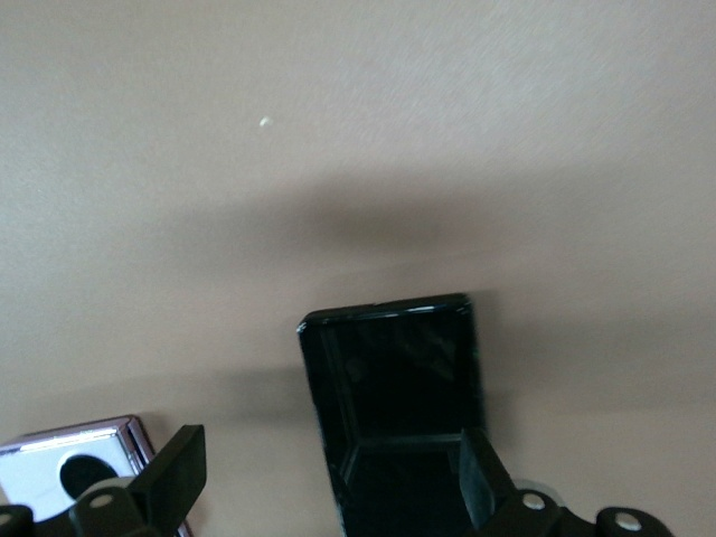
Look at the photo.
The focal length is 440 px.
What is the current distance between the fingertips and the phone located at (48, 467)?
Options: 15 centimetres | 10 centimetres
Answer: 15 centimetres
